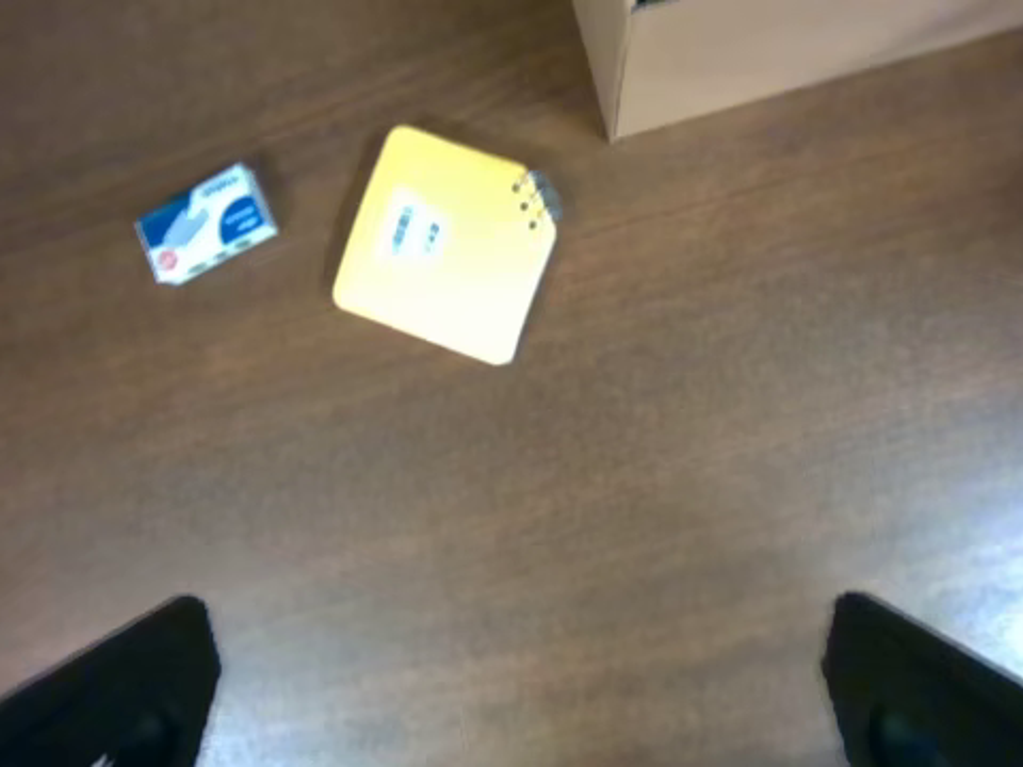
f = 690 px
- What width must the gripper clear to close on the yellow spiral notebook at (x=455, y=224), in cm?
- 8.0 cm
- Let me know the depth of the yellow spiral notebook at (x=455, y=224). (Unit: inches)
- 11.1 in
